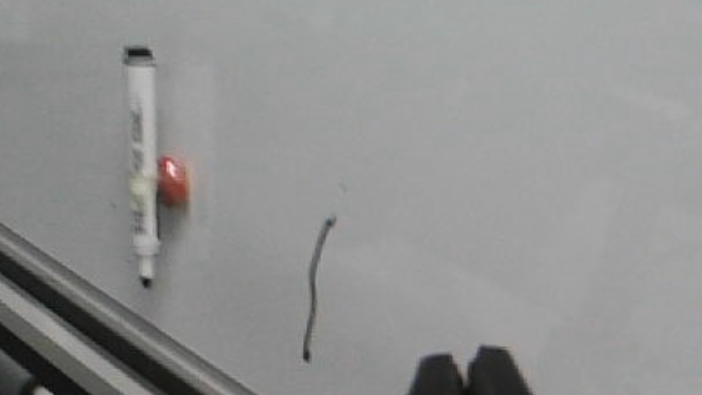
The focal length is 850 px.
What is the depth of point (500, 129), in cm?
35.5
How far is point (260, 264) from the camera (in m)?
0.453
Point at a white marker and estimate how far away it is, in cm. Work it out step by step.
Position in the image: (137, 56)
Edges: (138, 47), (150, 284)
Size in pixels = sqrt((150 - 138)^2 + (284 - 47)^2) = 237 px
Real size ≈ 13.8 cm
Depth = focal length * real size / size in pixels = 850 * 13.8 / 237 = 49.5 cm
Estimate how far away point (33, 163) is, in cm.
56.0
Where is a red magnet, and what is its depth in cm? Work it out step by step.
Position in the image: (172, 168)
Edges: (174, 158), (174, 207)
Size in pixels = 207 - 158 = 49 px
Real size ≈ 2.7 cm
Depth = focal length * real size / size in pixels = 850 * 2.7 / 49 = 46.8 cm
